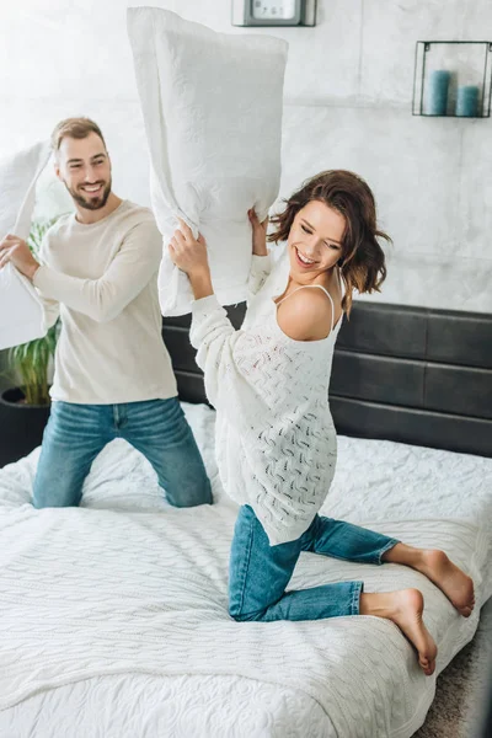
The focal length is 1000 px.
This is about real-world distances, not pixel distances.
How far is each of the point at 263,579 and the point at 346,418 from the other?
1.32m

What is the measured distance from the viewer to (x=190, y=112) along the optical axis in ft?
6.68

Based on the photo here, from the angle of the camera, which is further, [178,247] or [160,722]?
[178,247]

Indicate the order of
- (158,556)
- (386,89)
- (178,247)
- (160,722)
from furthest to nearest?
(386,89) → (158,556) → (178,247) → (160,722)

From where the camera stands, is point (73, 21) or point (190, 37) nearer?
point (190, 37)

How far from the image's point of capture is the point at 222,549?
2.57m

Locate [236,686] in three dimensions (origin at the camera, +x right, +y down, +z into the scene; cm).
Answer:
(-2, 58, 182)

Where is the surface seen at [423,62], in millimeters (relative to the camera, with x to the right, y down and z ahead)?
(545, -941, 3080)

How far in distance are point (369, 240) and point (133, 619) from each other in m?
0.94

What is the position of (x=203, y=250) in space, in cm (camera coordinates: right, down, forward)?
(-9, -25, 214)

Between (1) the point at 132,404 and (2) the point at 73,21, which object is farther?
(2) the point at 73,21

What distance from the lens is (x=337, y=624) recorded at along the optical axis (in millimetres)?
2104

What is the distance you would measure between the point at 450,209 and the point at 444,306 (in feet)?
1.03

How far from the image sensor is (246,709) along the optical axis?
1.76 meters

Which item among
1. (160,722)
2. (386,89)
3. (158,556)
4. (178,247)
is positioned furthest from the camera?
(386,89)

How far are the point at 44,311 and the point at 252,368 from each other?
1.04m

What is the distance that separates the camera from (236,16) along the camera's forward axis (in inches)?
133

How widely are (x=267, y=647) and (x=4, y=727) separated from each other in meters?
0.52

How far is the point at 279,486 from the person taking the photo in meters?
2.10

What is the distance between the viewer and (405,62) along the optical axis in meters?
3.15

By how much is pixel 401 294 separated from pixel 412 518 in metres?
0.91

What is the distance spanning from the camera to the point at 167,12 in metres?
1.98

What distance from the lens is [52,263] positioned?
281cm
